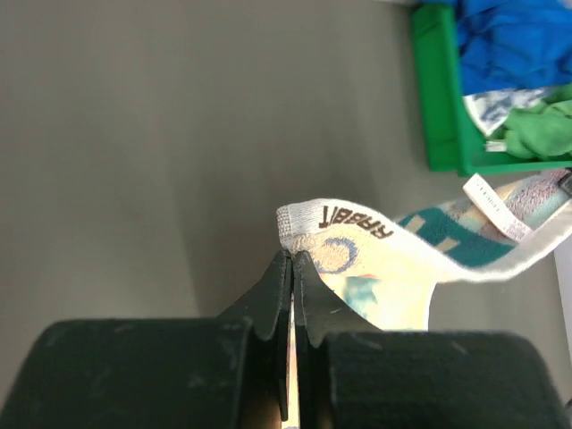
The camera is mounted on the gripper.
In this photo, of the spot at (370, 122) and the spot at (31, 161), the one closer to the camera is the spot at (31, 161).
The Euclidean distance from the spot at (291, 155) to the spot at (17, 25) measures 23.8cm.
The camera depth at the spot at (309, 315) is 8.0cm.
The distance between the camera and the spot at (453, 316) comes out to 48.6cm.
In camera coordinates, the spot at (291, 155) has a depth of 36.1cm.
